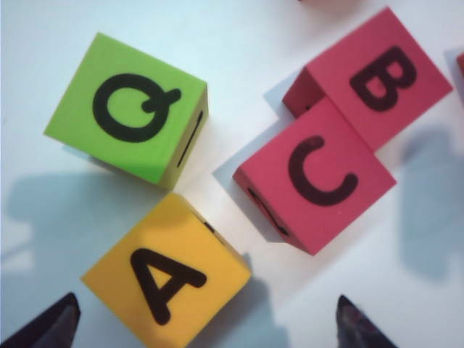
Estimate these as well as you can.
the lime green block at (131, 110) L/R of the gripper: Left.
finger alignment to the pink-red block at (313, 179): 4.1 cm to the right, 0.8 cm up.
forward distance from fingertips along the tool axis to the lime green block at (131, 110): 7.0 cm.
gripper advance needed to reach the pink-red block at (313, 179): 6.0 cm.
